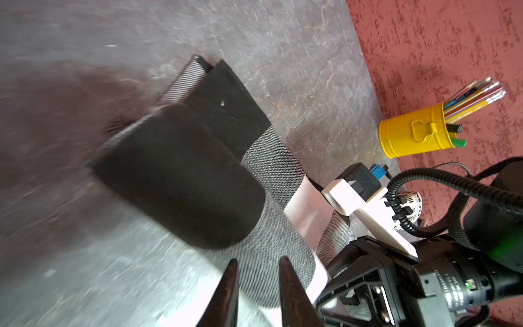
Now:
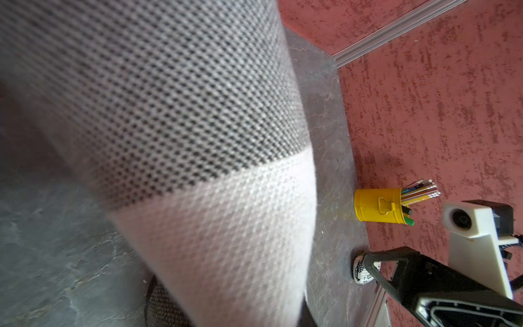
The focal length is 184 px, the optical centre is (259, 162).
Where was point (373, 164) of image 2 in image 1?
[400, 86]
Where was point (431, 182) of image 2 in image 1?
[489, 81]
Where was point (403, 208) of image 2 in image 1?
[448, 126]
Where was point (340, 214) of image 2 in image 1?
[362, 152]
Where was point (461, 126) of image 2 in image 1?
out of view
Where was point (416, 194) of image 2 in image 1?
[467, 104]
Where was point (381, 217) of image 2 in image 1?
[418, 147]
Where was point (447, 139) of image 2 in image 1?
[514, 12]
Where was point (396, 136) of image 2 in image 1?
[429, 36]
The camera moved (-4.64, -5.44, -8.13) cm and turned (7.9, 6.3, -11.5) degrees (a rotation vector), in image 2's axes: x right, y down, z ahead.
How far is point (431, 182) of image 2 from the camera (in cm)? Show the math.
Match in image 1: (489, 81)
Lens distortion: small, but non-square pixels can throw off triangulation
Depth ≈ 46.5 cm
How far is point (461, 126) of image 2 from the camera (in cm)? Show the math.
Match in image 1: out of view, so can't triangulate
Depth ≈ 47.2 cm
